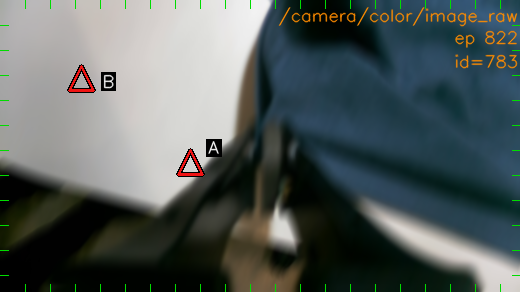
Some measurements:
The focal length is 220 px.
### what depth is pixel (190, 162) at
around 0.115 m

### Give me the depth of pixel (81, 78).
around 0.103 m

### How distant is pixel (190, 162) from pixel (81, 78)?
around 0.062 m

